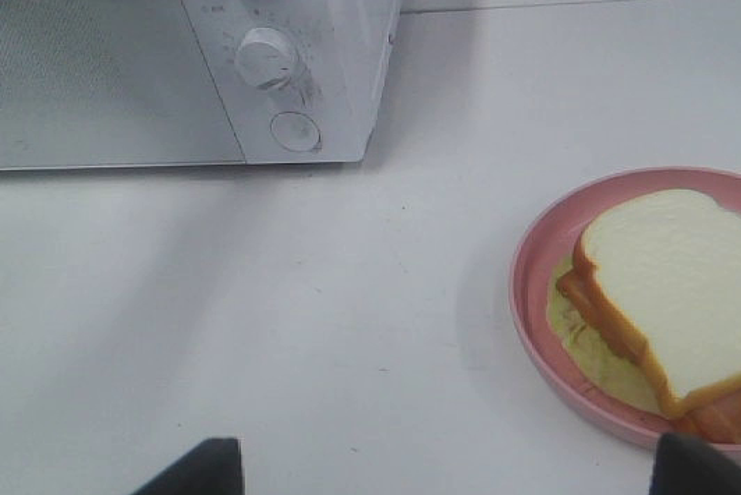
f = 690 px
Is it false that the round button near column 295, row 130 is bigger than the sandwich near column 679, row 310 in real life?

yes

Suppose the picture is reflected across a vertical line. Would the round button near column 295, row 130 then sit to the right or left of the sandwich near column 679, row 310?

right

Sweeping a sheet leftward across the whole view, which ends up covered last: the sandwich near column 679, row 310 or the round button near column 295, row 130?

the round button

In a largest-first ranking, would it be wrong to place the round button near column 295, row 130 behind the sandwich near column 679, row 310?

no

